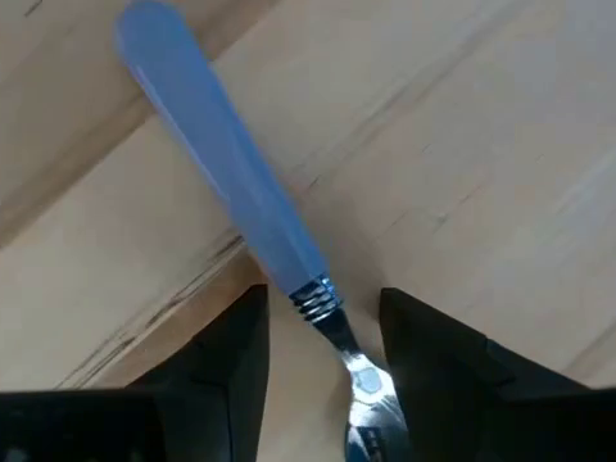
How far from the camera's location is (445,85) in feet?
0.349

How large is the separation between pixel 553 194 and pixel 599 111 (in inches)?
0.95

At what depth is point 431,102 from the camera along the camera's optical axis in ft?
0.349

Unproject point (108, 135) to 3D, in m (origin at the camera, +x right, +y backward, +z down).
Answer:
(-0.051, -0.105, -0.025)

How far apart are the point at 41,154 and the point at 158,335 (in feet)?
0.183

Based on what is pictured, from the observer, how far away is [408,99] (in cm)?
10.6

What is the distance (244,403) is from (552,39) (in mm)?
113

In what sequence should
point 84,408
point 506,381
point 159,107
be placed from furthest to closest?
1. point 159,107
2. point 506,381
3. point 84,408

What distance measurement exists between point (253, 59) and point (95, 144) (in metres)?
0.046

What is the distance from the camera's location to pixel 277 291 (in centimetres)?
10.1

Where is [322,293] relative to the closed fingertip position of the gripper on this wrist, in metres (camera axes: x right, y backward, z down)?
(-0.004, 0.015, -0.005)

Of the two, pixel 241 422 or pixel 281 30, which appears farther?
pixel 281 30

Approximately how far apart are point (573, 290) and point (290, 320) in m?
0.073

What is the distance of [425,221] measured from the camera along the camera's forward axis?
0.107 meters

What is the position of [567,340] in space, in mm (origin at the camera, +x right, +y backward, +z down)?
(67, -108, 28)

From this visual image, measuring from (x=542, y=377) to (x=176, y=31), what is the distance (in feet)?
0.317

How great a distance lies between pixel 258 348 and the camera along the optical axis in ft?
0.264

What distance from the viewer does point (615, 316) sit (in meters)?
0.108

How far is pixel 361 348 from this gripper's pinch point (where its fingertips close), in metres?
0.014

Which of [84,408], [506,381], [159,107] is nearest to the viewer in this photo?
[84,408]

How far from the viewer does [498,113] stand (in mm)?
107

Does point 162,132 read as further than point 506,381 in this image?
Yes

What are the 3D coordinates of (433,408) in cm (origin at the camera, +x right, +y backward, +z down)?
(2.3, -7.6, 3.2)

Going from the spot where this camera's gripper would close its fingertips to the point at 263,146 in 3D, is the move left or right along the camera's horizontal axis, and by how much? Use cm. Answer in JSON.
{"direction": "left", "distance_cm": 1.8}

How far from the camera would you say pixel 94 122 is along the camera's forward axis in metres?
0.105

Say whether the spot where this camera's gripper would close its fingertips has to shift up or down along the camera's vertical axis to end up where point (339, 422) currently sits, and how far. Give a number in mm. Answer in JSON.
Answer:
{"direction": "down", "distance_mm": 29}

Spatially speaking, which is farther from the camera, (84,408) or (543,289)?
(543,289)
